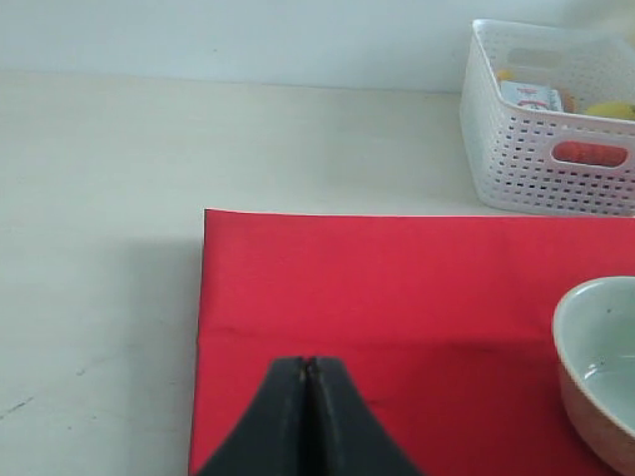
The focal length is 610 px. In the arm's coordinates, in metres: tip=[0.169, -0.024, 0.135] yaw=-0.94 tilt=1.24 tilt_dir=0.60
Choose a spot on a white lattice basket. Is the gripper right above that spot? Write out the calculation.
White lattice basket: pixel (570, 129)
Where the gripper would land: below the image
Error right in the image ~ 0.197 m
Error up in the image ~ 0.319 m
Image right, in the arm's axes = (cos(yaw), sin(yaw)) = (cos(-0.94), sin(-0.94)) = (0.590, -0.808)
Image up, in the arm's axes = (-sin(yaw), cos(yaw)) = (0.808, 0.590)
Move = error right * image right + error up * image up = 0.197 * (0.590, -0.808) + 0.319 * (0.808, 0.590) = (0.374, 0.029) m
New position = tip + move = (0.169, -0.024) + (0.374, 0.029) = (0.543, 0.005) m
Distance to move = sqrt(0.374**2 + 0.029**2) = 0.375 m
Lined up (within 0.02 m)? 0.375 >= 0.02, so no
